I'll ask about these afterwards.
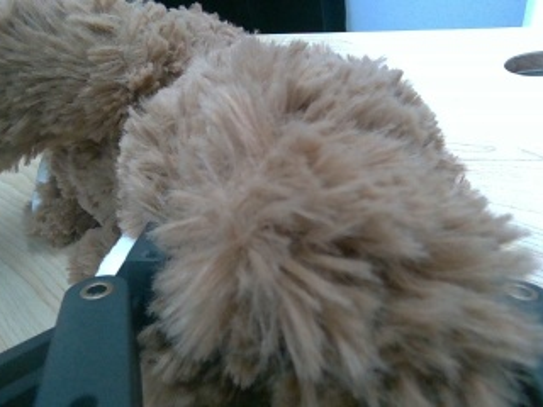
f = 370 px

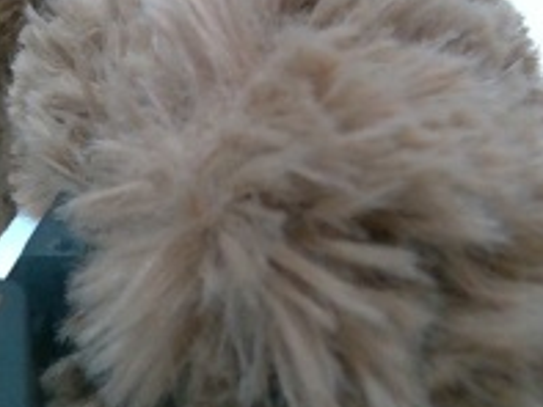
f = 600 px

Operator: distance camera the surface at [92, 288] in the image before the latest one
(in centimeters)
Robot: The camera sees the surface at [92, 288] in the image before the latest one at a depth of 7.5 cm.
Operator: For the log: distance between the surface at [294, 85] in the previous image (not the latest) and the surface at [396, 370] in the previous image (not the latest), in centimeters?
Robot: Measured in 3D, the distance from the surface at [294, 85] in the previous image (not the latest) to the surface at [396, 370] in the previous image (not the latest) is 6.5 cm.
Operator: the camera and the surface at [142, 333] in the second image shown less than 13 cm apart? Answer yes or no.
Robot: yes
